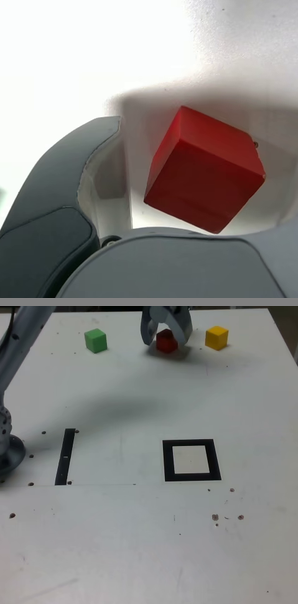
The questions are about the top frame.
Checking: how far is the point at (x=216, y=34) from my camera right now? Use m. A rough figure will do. 0.13 meters
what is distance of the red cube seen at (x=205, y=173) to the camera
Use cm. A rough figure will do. 12 centimeters
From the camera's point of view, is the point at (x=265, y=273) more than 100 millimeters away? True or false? False
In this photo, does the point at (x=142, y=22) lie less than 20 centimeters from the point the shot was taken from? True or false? True
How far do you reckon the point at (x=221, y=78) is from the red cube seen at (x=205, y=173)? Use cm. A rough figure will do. 5 centimeters
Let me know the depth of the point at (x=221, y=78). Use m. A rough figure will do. 0.14 meters
